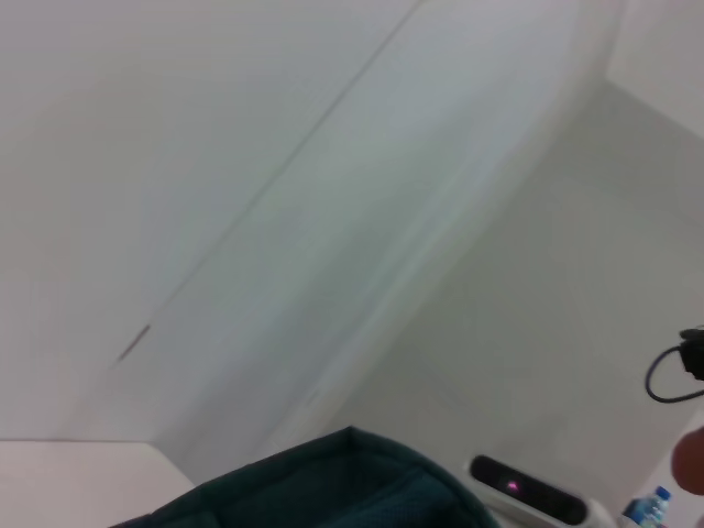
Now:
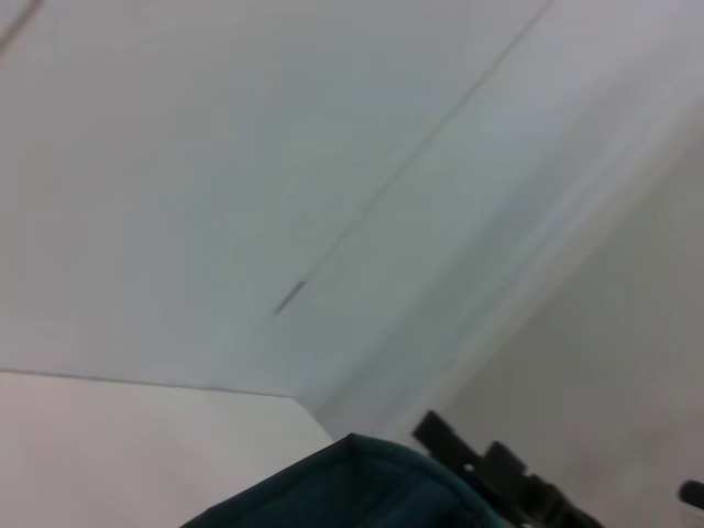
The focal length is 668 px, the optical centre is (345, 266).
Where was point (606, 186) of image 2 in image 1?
[441, 223]
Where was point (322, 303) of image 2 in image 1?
[168, 346]
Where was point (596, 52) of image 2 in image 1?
[409, 110]
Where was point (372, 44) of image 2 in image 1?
[190, 112]
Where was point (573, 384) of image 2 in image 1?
[428, 405]
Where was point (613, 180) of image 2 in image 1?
[446, 217]
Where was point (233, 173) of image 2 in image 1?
[60, 231]
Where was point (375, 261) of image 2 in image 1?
[219, 303]
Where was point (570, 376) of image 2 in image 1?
[425, 398]
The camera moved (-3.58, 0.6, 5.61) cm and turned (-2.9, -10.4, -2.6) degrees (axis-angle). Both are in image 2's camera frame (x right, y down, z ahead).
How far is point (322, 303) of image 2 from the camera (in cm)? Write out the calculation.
In image 1: (168, 346)
Lens distortion: small
Corrected for the turn = (168, 346) rotated by (2.9, 10.4, 2.6) degrees = (291, 305)
Disparity in x = 291 - 322 = -31 px
Pixels from centre = 291 - 345 = -54 px
Depth = (focal length * move right - pixels from centre * move ahead) / disparity = (668 * (-3.58) - (-54) * 5.61) / (-31) = (-2391.44 - (-302.94)) / (-31) = -2088.5 / (-31) = 67.4 cm
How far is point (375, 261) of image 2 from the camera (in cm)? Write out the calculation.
In image 1: (219, 303)
Lens distortion: small
Corrected for the turn = (219, 303) rotated by (2.9, 10.4, 2.6) degrees = (341, 266)
Disparity in x = 341 - 375 = -34 px
Pixels from centre = 341 - 345 = -4 px
Depth = (focal length * move right - pixels from centre * move ahead) / disparity = (668 * (-3.58) - (-4) * 5.61) / (-34) = (-2391.44 - (-22.44)) / (-34) = -2369 / (-34) = 69.7 cm
